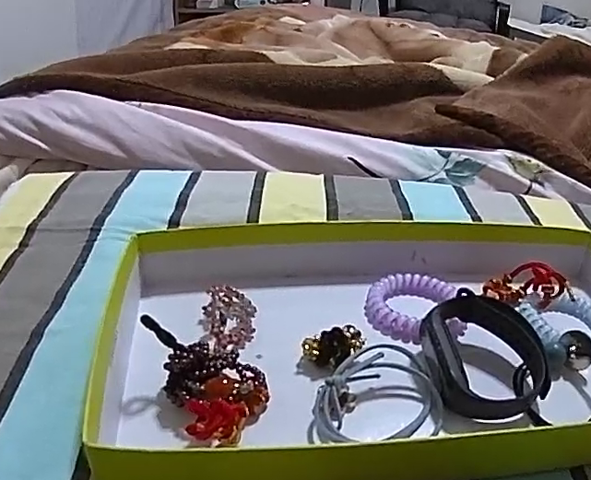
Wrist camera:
Can you estimate how far the red ornament at column 528, row 284 is from the red knot at column 216, row 419?
19.6 cm

Say the depth of the lime-green shallow box at column 388, row 469.
18.6 cm

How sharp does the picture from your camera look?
The picture is somewhat soft and grainy, though the main objects can still be made out.

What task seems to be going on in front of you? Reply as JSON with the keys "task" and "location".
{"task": "sorting or picking up small accessories", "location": "a shallow open box on a striped surface"}

Estimate the distance from the camera to the red knot at column 216, row 419.
20.5 cm

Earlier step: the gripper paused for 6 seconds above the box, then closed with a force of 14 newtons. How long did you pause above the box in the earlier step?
You paused above the box for 6 seconds.

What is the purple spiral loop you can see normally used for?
Tying up hair

